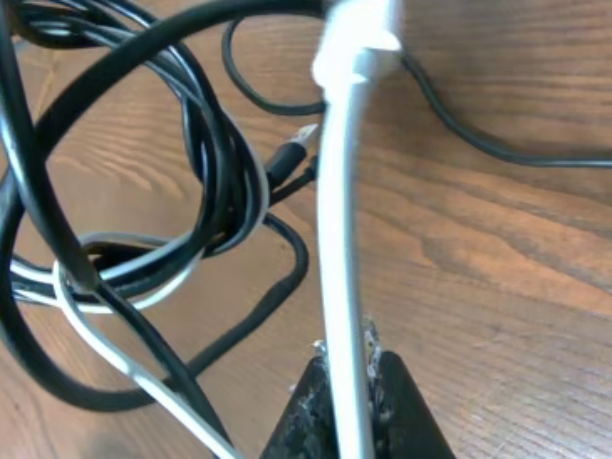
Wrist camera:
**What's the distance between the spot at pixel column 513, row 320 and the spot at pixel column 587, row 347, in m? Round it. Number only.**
0.03

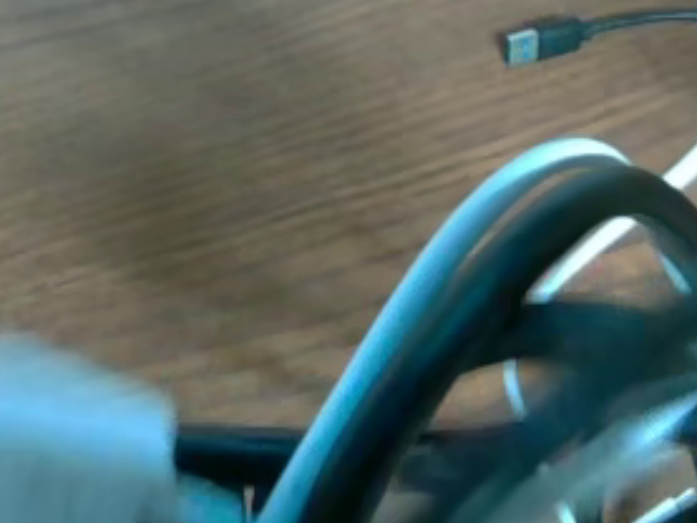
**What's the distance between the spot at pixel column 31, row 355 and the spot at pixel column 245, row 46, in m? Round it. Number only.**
0.15

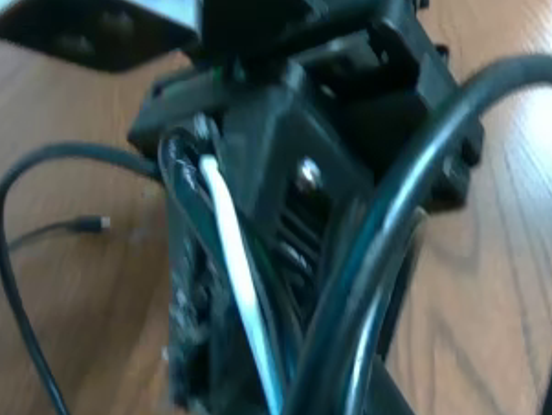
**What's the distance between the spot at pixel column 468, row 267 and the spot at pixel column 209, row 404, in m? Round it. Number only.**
0.33

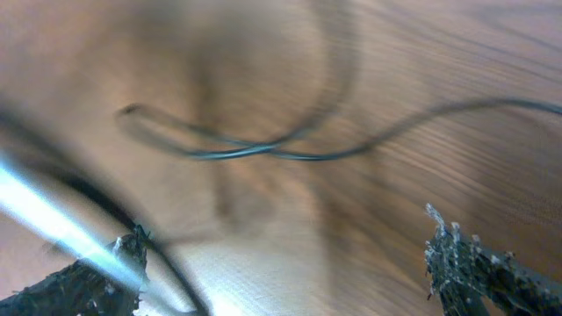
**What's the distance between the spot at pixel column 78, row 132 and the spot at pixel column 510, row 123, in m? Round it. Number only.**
0.39

